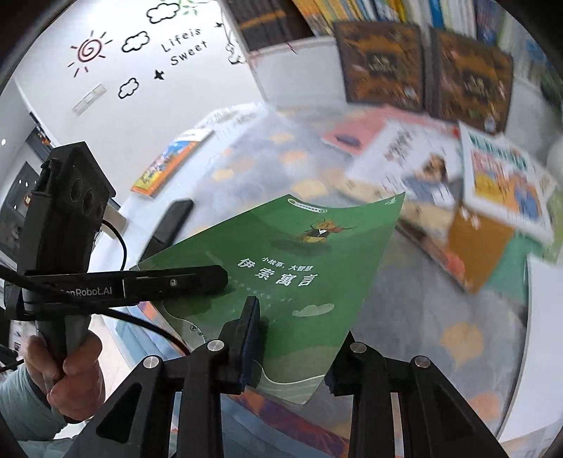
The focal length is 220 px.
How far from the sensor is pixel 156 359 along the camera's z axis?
0.200 ft

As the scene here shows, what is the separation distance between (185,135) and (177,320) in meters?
0.695

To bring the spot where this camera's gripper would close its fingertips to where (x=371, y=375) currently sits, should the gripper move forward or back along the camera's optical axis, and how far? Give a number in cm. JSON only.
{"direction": "back", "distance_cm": 7.2}

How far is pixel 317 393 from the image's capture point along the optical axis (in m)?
0.176

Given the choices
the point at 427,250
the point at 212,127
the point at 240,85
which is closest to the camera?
the point at 427,250

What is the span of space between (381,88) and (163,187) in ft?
1.963

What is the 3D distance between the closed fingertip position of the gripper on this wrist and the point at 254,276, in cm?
3.0

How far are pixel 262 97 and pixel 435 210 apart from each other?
0.647 meters

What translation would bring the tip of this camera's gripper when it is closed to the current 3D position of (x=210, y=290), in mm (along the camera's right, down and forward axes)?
(-48, -11, 2)

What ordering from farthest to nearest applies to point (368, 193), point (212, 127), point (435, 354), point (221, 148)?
point (212, 127), point (221, 148), point (368, 193), point (435, 354)

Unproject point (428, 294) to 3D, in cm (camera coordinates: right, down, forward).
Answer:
(15.1, 4.6, 18.8)

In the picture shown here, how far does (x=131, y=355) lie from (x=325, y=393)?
0.304m

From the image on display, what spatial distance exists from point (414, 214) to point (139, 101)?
171.6 cm

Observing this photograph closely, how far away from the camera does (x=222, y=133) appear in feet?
1.772

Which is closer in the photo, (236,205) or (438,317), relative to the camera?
(438,317)

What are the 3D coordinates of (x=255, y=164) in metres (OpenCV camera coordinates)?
(-0.053, -0.161, 0.383)

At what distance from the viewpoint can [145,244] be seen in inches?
15.26

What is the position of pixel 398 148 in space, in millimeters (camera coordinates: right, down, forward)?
(180, -160, 280)

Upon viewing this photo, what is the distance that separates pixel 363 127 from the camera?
0.345m

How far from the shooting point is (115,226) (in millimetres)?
444

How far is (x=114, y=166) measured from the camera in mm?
1078

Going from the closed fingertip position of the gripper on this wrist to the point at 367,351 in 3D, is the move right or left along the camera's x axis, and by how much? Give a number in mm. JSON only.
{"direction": "right", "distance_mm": 30}

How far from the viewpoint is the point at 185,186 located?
0.441 metres

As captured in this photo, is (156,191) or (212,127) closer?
(156,191)

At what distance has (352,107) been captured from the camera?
430mm

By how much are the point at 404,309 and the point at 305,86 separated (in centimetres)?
61.2

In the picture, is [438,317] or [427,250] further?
[427,250]
